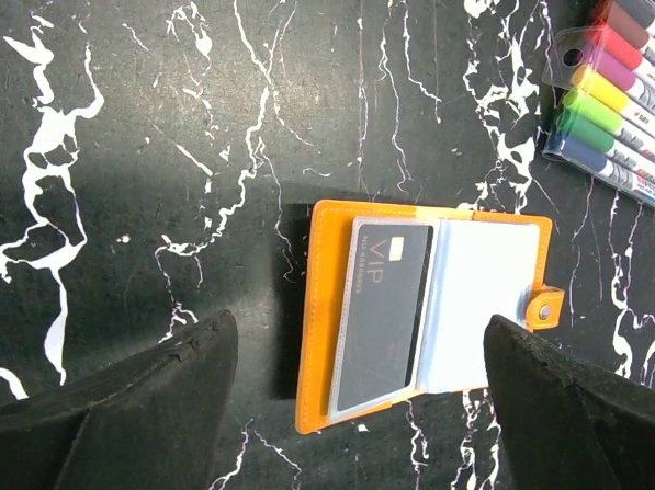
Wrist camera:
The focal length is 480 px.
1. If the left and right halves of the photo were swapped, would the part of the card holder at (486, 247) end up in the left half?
yes
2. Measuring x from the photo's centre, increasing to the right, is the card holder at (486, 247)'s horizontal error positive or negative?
positive
